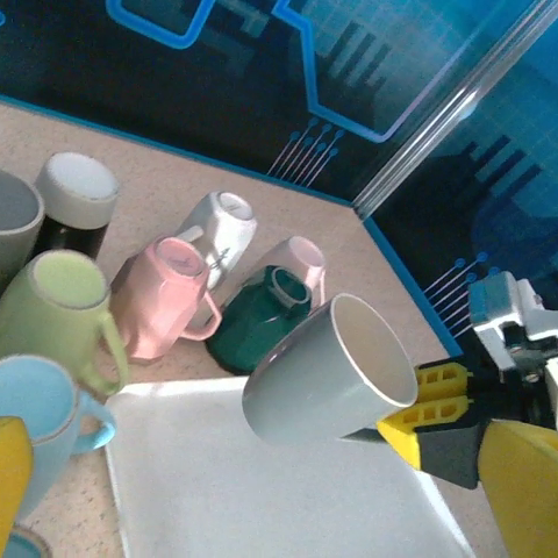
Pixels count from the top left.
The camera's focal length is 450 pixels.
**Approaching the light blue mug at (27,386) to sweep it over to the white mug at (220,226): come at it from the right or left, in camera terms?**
left

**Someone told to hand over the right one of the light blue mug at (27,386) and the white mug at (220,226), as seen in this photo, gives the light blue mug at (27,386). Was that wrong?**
yes

